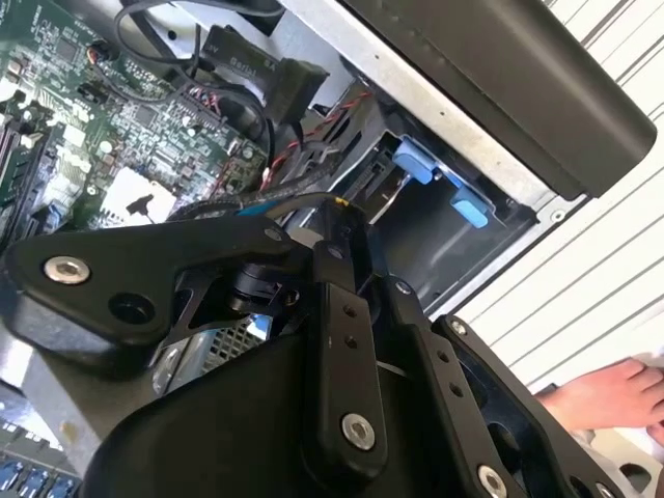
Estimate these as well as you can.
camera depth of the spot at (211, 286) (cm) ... 10.4
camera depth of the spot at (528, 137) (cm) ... 13.8
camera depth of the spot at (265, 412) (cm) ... 7.0
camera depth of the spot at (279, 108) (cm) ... 9.2
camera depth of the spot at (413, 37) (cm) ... 12.4
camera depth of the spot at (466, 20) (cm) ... 12.1
